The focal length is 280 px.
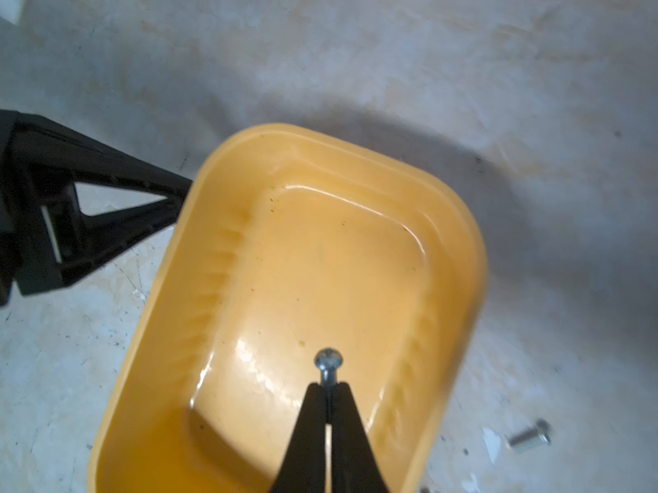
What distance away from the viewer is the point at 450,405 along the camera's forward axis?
19.5 centimetres

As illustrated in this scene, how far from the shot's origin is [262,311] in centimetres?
20.8

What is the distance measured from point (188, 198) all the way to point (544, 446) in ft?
0.86

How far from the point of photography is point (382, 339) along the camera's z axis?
198mm

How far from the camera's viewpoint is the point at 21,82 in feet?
0.81

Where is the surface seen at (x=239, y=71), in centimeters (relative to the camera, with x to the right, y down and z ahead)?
(-7.5, -13.7, 22.5)

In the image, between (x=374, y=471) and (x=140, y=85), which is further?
(x=140, y=85)

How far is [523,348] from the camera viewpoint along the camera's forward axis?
0.634 feet

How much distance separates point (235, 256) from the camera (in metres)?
0.21

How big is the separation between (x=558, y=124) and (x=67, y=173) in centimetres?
29.0

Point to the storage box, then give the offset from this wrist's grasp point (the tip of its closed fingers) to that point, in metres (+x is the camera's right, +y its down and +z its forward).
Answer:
[321, 256], offset (-0.005, -0.043, 0.111)

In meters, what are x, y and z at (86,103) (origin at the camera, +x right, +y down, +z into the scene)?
(-0.222, -0.122, 0.238)

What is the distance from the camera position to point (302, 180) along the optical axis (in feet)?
0.67

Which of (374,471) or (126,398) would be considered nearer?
(374,471)

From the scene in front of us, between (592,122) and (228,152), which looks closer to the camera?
(228,152)

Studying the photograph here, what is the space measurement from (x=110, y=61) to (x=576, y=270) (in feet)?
1.33

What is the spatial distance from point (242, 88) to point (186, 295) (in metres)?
0.16

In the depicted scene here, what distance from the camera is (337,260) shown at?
20.5 centimetres
